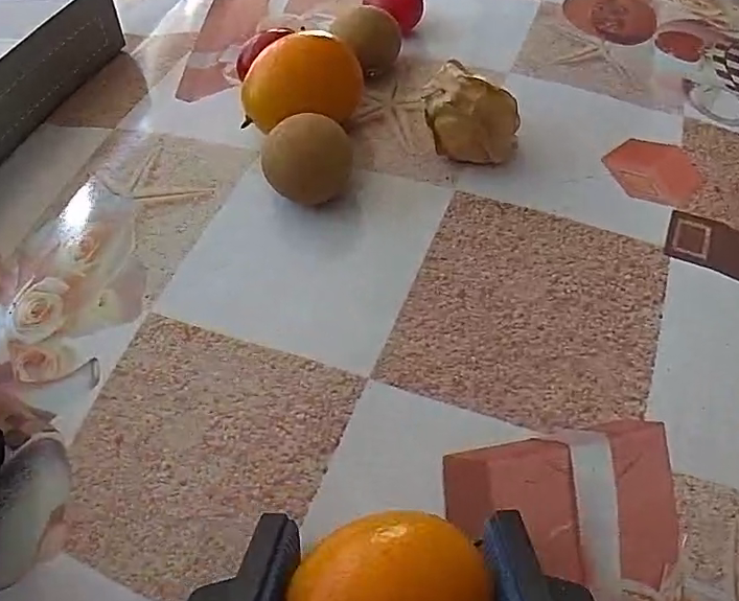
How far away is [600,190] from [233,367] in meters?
0.115

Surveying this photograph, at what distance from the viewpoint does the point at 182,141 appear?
8.17 inches

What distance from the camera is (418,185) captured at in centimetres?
18.5

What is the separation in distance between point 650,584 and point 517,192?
0.112 m

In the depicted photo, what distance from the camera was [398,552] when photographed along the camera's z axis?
3.68 inches

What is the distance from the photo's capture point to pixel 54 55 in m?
0.214

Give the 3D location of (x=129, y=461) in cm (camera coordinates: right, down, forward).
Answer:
(-5.6, 3.6, 13.9)

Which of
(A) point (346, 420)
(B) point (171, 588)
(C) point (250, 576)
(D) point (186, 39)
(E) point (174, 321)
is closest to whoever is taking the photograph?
(C) point (250, 576)

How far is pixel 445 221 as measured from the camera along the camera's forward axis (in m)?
0.176

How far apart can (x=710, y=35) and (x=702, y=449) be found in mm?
199

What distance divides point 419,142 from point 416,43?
0.062m

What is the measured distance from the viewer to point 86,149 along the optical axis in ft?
0.697

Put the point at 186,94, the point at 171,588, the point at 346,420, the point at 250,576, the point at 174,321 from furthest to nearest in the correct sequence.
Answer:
1. the point at 186,94
2. the point at 174,321
3. the point at 346,420
4. the point at 171,588
5. the point at 250,576

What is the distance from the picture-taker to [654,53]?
22.6 centimetres

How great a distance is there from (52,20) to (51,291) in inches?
4.57

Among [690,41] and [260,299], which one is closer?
[260,299]

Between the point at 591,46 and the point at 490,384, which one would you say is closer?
the point at 490,384

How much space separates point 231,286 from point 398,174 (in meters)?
0.060

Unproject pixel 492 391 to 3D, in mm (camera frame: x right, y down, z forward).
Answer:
(28, 20, 143)

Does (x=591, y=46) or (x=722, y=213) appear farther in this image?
(x=591, y=46)

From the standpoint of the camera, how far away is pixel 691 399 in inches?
5.41

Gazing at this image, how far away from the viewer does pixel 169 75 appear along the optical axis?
9.26 inches

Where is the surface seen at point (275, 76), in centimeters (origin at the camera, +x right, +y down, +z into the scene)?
(-2.8, -6.7, 18.3)
